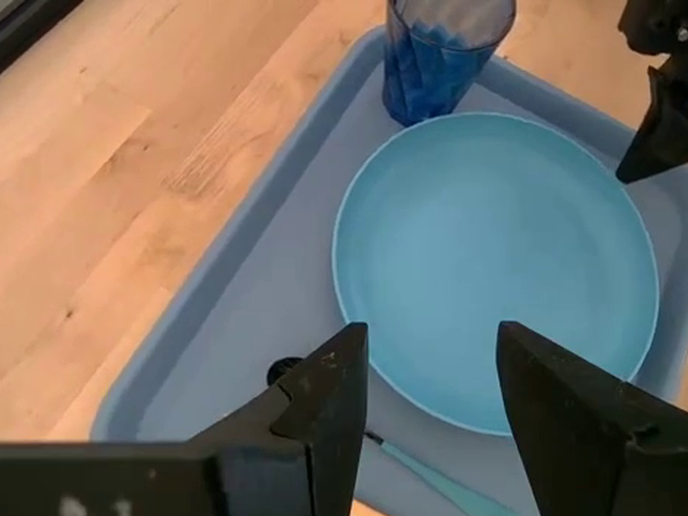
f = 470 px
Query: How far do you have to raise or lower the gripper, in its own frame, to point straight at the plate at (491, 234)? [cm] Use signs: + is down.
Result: 5.0
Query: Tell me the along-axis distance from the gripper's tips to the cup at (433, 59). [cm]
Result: 24.6
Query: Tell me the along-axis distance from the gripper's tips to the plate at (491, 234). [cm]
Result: 27.0
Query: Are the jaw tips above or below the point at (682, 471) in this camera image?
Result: Above.
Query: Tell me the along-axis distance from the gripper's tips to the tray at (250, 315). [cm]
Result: 20.9
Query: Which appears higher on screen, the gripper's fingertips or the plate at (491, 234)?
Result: The plate at (491, 234).
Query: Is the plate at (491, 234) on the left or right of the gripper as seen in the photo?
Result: right
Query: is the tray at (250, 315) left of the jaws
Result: Yes.
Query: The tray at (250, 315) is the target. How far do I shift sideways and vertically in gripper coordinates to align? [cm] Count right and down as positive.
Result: -11.2, 9.2
